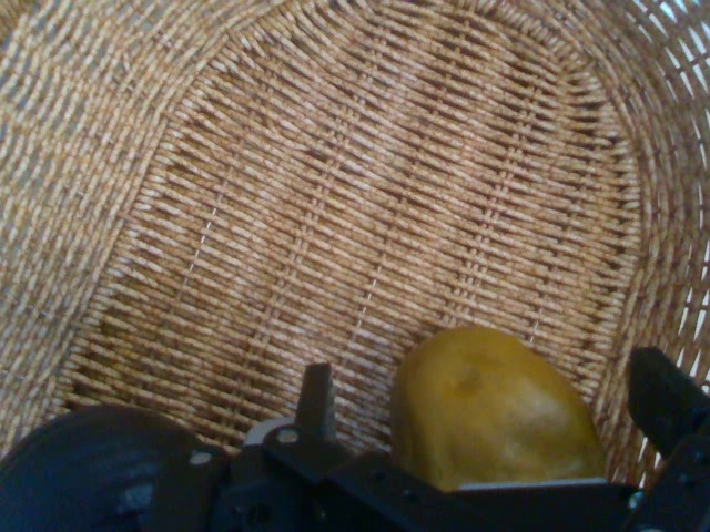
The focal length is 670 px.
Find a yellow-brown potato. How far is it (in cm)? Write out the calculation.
Pixel: (484, 412)
Endpoints: (392, 414), (579, 397)
Span in the image = sqrt((579 - 392)^2 + (414 - 397)^2) = 188 px
Physical span ≈ 5.4 cm
Depth = focal length * physical span / span in the image = 670 * 5.4 / 188 = 19.2 cm
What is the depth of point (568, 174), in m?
0.238
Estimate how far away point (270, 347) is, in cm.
23.1
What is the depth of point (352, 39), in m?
0.246
